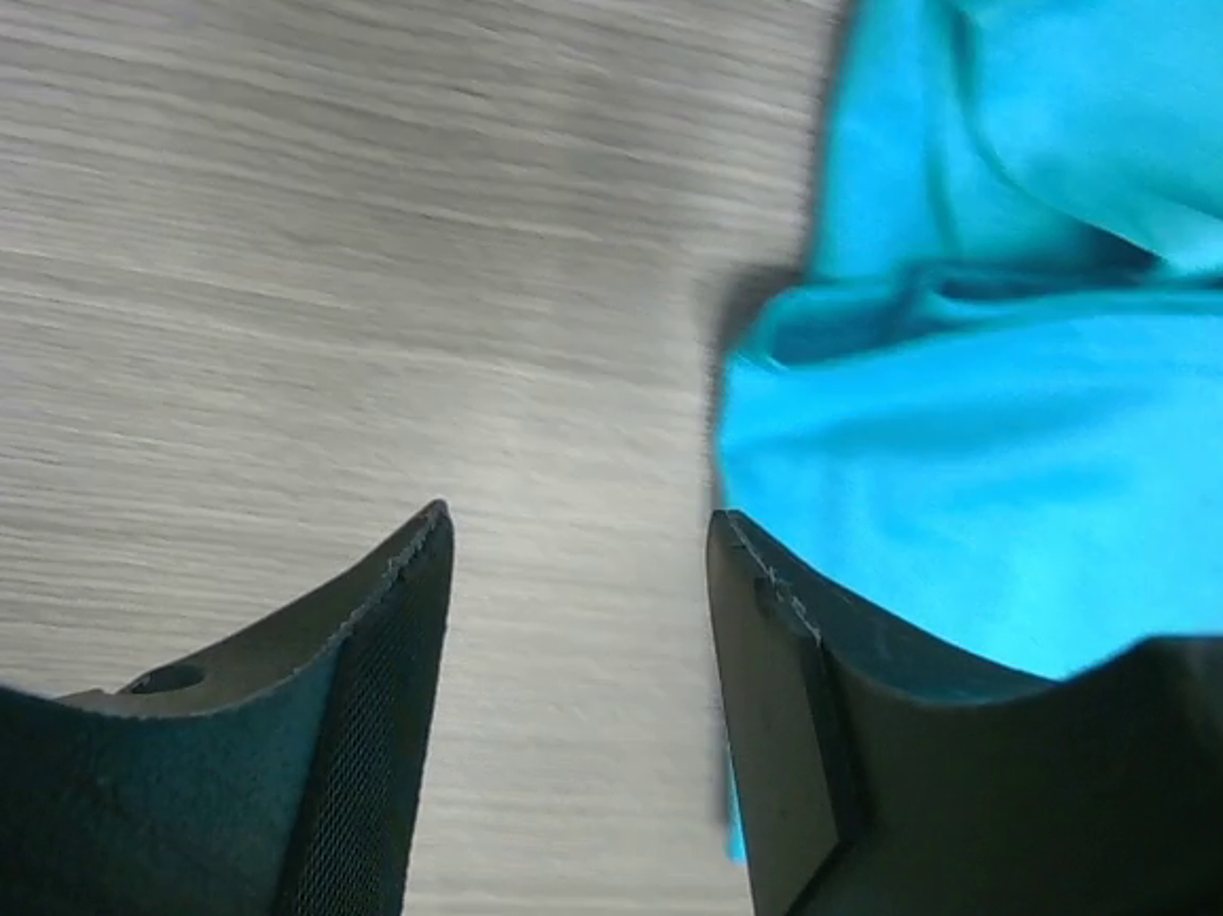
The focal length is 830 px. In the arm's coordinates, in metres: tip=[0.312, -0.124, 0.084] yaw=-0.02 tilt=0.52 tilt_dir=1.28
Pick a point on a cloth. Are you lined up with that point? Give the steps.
Cloth: at (1027, 333)
Spot straight below the gripper: (547, 391)
Error right in the picture ≈ 0.116 m
Error up in the picture ≈ 0.017 m
Picture right, in the arm's axes = (cos(yaw), sin(yaw)) = (cos(-0.02), sin(-0.02)) = (1.000, -0.020)
Picture up, in the arm's axes = (-sin(yaw), cos(yaw)) = (0.020, 1.000)
Move = error right × picture right + error up × picture up = 0.116 × (1.000, -0.020) + 0.017 × (0.020, 1.000) = (0.116, 0.015) m
Goal = tip + move = (0.312, -0.124) + (0.116, 0.015) = (0.428, -0.109) m
Distance to move = √(0.116² + 0.015²) = 0.117 m
Lined up (within 0.02 m)? 0.117 ≥ 0.02, so no
